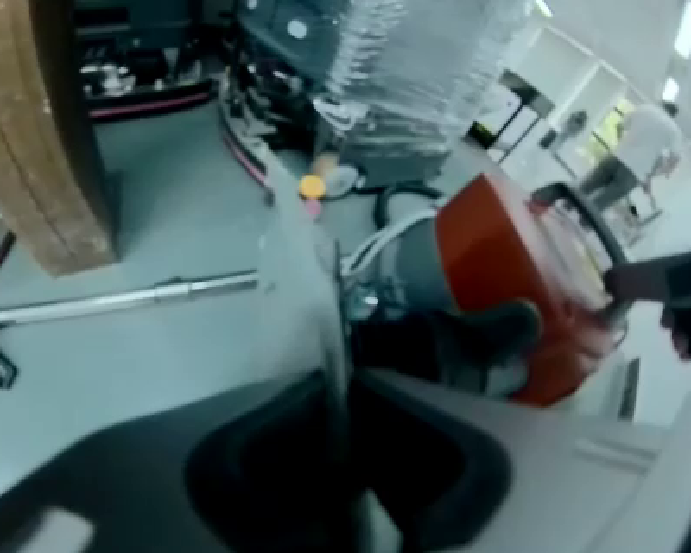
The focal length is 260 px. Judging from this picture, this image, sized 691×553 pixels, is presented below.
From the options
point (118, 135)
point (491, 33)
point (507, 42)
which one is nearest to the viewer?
point (491, 33)

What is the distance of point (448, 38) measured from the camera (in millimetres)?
389

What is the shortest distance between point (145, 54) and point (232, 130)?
391mm

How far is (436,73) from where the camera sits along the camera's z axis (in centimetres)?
46.2

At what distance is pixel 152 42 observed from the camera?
1.475ft

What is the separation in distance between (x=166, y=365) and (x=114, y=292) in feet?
0.534

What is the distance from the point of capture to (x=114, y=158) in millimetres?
498

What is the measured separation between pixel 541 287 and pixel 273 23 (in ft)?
2.231

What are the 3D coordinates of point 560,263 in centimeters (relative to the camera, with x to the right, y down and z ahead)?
(15.3, -0.5, 15.8)

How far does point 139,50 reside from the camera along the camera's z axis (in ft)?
1.469

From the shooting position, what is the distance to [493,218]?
0.161 m

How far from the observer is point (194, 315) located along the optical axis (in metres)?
0.442

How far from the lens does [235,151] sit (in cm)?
63.7

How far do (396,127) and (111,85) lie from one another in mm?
839

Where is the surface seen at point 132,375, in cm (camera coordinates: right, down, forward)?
(-35.0, 17.6, 35.2)

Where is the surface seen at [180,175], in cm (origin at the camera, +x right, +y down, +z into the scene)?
(-42.1, -25.0, 56.0)

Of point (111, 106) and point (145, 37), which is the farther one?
point (111, 106)

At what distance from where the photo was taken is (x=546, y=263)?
0.145 metres

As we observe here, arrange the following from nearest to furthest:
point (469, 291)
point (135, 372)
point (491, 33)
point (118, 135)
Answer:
1. point (469, 291)
2. point (135, 372)
3. point (491, 33)
4. point (118, 135)

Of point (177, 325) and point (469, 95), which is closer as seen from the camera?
point (177, 325)

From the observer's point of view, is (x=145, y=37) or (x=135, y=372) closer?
(x=135, y=372)

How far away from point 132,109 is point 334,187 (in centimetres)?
67.0

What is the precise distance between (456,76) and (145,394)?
0.916 meters
